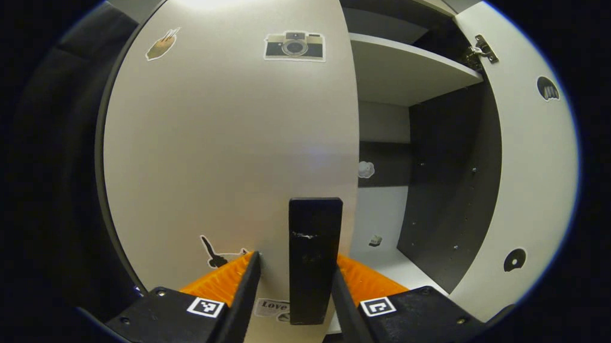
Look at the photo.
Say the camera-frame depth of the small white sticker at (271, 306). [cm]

14.9 cm

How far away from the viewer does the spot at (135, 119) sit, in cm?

12.4 cm

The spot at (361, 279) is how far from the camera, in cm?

9.3 cm

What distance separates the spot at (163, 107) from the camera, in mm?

125 mm

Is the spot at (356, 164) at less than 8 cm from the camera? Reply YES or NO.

NO

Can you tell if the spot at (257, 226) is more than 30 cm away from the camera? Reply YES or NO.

NO

